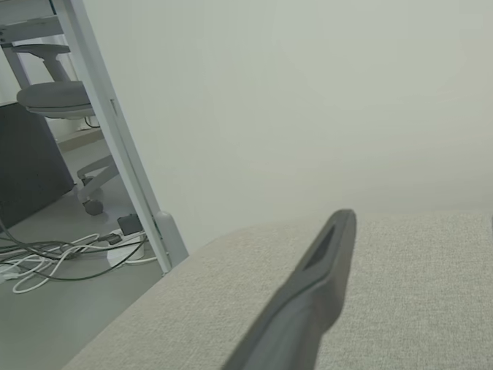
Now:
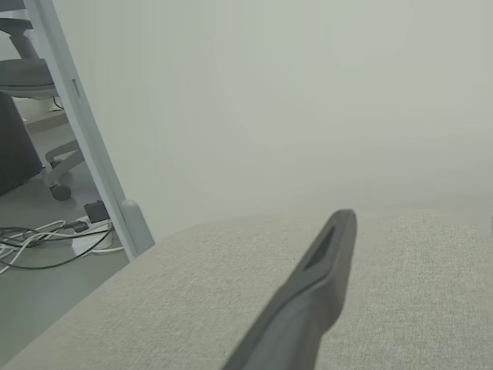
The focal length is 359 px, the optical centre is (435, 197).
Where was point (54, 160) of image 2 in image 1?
[85, 177]
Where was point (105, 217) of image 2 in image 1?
[138, 229]
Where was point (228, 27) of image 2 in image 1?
[255, 45]
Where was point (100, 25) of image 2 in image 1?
[136, 48]
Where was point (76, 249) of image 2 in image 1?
[111, 261]
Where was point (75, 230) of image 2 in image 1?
[109, 242]
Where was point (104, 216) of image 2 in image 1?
[136, 228]
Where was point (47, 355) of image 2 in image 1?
[112, 348]
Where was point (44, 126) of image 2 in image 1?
[73, 145]
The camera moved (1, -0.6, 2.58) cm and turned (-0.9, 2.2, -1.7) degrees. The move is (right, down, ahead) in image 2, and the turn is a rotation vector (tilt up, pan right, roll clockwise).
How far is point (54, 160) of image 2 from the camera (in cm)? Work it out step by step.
In image 1: (85, 177)
Lens distortion: too large to triangulate
Depth ≈ 158.5 cm
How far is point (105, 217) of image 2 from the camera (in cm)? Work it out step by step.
In image 1: (138, 229)
Lens distortion: too large to triangulate
Depth ≈ 115.2 cm
